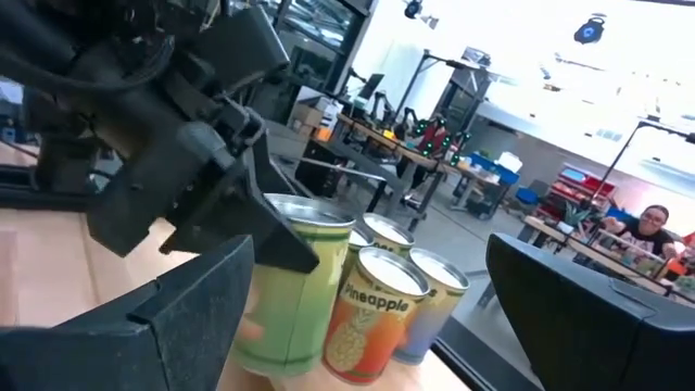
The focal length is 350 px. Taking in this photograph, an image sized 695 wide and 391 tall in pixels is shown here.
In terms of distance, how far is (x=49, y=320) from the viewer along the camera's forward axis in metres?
0.292

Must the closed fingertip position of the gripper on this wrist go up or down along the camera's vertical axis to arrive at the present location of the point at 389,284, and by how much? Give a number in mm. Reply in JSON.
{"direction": "down", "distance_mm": 52}

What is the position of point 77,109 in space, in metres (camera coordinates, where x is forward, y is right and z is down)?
(0.170, -0.133, -0.043)

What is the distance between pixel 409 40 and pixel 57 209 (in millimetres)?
4994

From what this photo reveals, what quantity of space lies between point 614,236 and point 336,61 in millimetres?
3765

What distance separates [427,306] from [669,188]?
488.0 centimetres

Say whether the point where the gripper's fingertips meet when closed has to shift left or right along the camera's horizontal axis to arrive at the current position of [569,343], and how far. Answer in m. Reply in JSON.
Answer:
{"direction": "right", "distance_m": 0.037}

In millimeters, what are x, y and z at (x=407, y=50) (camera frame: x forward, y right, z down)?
(4798, 818, -1996)

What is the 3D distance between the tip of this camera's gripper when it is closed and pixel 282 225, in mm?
83

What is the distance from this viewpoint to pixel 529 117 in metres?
4.553

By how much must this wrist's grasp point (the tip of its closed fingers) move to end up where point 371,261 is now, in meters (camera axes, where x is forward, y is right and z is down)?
(0.207, 0.011, 0.040)

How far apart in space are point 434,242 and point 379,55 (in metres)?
2.685

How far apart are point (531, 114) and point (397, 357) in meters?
4.938

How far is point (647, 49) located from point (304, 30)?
375.3 cm

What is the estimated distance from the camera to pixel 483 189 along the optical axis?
4988 mm

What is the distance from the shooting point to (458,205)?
5.190 m

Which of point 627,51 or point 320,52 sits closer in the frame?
point 627,51

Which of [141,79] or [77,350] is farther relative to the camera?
[141,79]

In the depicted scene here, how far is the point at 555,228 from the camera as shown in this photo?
9.371 ft

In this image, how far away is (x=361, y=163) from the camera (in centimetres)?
349.6

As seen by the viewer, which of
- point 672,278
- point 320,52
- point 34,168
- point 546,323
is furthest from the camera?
point 320,52

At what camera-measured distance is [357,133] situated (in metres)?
3.745

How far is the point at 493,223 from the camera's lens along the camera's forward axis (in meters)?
4.927

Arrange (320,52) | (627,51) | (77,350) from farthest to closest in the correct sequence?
(320,52) → (627,51) → (77,350)

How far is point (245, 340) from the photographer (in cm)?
21.2

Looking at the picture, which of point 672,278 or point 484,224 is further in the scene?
point 484,224

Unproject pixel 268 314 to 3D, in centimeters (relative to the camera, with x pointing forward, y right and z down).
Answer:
(20.3, -4.6, 6.9)
